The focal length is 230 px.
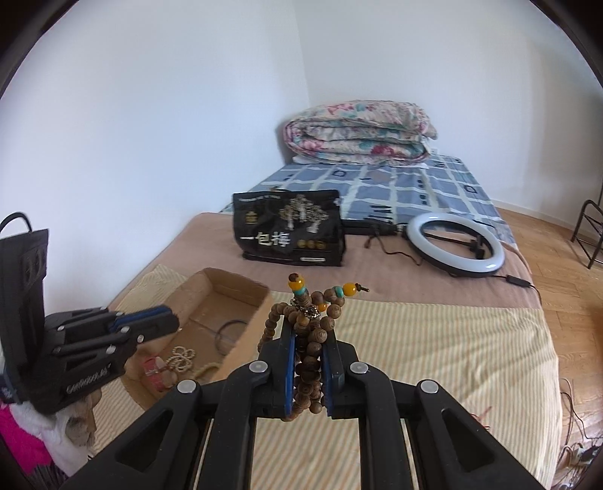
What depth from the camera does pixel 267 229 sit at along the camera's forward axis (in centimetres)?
47.7

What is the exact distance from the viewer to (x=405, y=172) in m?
0.909

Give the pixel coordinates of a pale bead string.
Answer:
(184,357)

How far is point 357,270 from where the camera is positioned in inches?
17.68

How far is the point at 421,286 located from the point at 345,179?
2.042 ft

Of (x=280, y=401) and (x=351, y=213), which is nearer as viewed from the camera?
(x=280, y=401)

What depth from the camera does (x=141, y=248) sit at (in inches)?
21.73

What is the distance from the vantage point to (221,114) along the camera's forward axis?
0.706 metres

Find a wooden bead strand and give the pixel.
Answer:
(310, 362)

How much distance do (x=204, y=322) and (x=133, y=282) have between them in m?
0.317

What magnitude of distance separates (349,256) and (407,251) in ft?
0.423

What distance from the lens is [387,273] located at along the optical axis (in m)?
0.429

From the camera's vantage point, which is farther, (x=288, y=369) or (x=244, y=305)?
(x=244, y=305)

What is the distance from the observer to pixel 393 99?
1.110 metres

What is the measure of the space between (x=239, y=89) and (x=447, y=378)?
1.110 meters

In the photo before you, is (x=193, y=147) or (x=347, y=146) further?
(x=347, y=146)

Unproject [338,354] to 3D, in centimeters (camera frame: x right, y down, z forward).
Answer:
(1.4, 3.7, 8.7)

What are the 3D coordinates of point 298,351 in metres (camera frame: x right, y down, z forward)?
(-0.002, 0.042, 0.103)

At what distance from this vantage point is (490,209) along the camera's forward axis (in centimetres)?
60.9
